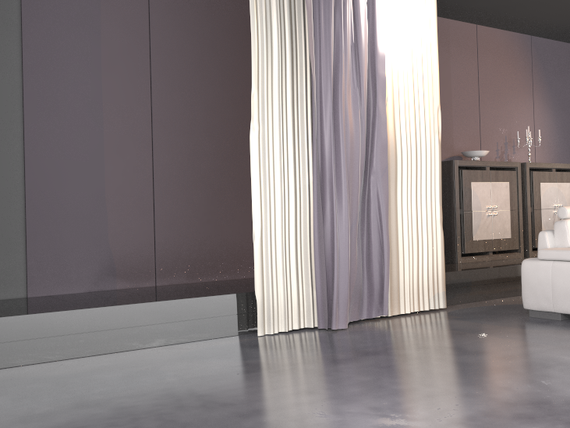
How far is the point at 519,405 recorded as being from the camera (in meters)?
2.93

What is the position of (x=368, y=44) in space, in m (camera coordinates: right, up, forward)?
(0.65, 1.32, 5.37)

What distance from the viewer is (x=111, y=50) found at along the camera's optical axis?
218 inches

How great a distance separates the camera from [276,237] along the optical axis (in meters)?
5.00

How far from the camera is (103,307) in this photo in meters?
4.45

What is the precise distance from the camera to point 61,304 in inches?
184

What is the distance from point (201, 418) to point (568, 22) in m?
6.87

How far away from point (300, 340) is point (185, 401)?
1.57 m

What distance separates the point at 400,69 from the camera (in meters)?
5.67

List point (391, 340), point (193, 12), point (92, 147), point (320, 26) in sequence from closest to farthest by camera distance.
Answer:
point (391, 340), point (320, 26), point (92, 147), point (193, 12)

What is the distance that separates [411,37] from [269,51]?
4.74ft

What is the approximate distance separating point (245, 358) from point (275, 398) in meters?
0.97

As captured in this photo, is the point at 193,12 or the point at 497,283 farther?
the point at 497,283

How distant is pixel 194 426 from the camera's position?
282 centimetres

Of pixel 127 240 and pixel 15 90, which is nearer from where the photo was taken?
pixel 15 90

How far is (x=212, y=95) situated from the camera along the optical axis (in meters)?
6.02

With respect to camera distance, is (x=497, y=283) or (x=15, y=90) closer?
(x=15, y=90)

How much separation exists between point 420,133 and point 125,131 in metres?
2.44

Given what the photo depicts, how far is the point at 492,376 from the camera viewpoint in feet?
11.4

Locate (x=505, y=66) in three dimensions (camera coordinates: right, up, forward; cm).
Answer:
(265, 177, 817)

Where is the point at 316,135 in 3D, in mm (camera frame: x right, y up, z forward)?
(226, 567, 4979)

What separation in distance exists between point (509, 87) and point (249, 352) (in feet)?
17.7

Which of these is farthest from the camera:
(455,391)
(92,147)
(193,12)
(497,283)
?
(497,283)
